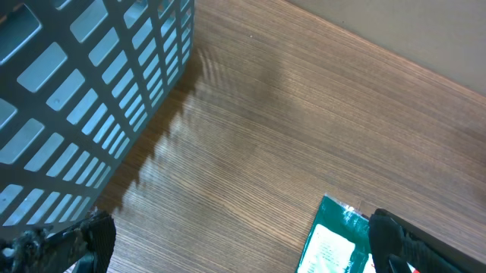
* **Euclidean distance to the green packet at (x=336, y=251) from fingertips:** 26.0 centimeters.
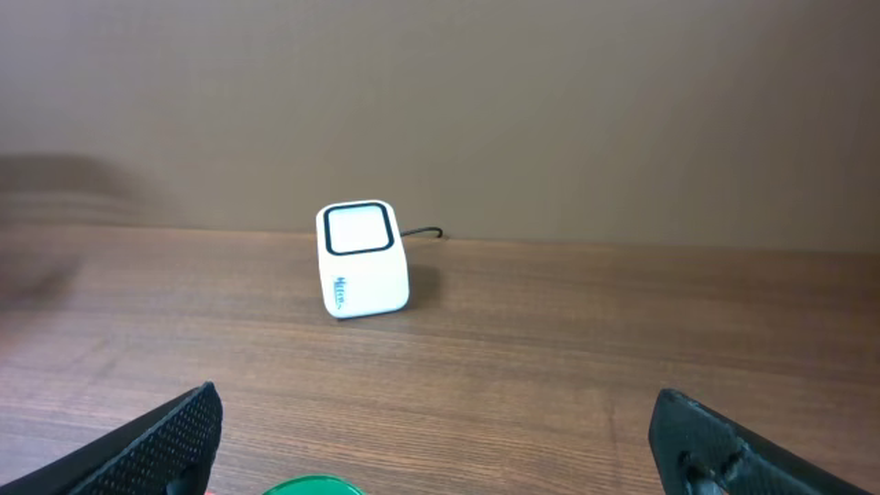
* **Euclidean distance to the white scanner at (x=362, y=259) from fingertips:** 38.0 centimeters.
